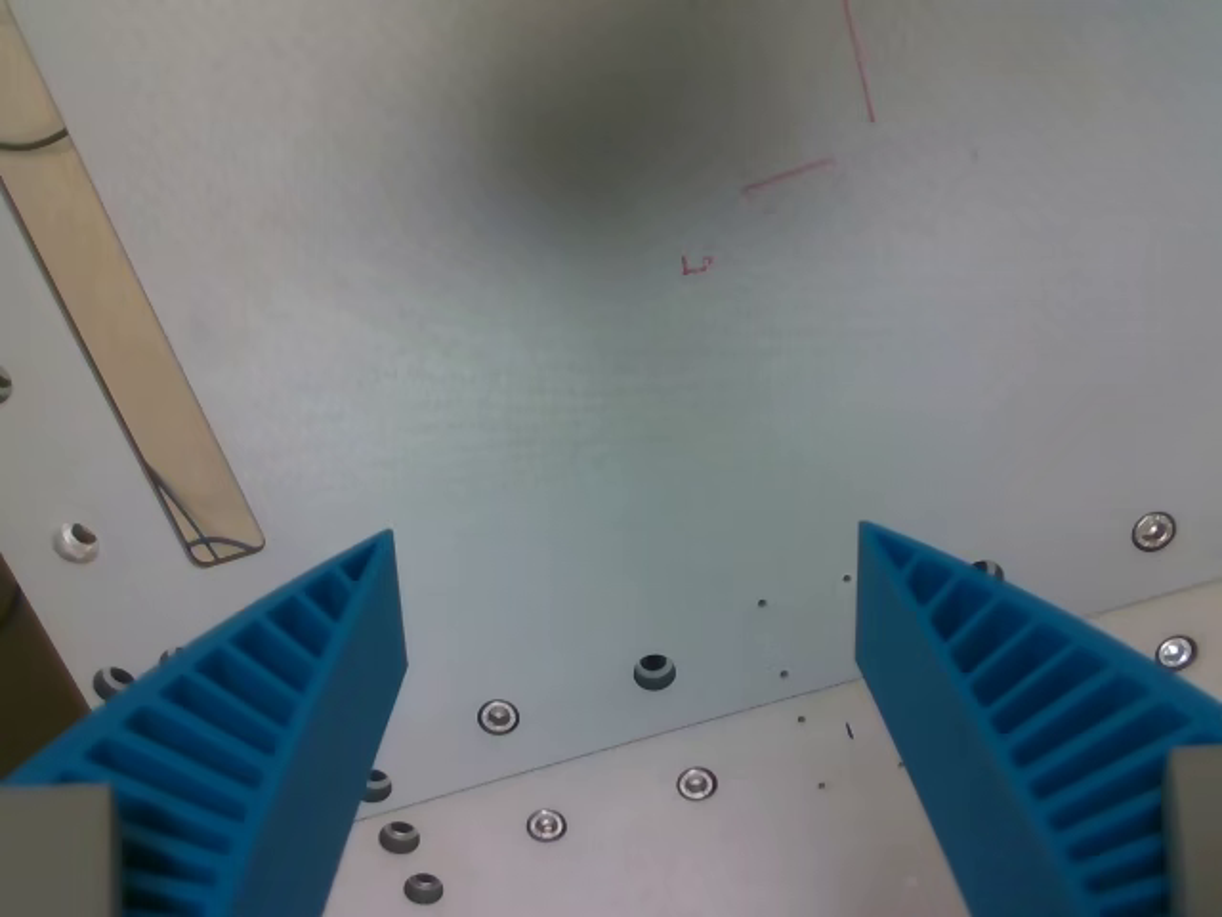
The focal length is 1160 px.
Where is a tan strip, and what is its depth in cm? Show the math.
Pixel: (134, 325)
Edge pixels: (64, 307), (134, 273)
Size in pixels = √((134 − 64)² + (307 − 273)²) = 78 px
Actual size ≈ 3.0 cm
Depth = focal length × actual size ÷ size in pixels = 1160 × 3.0 ÷ 78 = 44.6 cm
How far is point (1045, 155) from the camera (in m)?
0.41
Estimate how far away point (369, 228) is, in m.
0.42
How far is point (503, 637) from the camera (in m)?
0.49
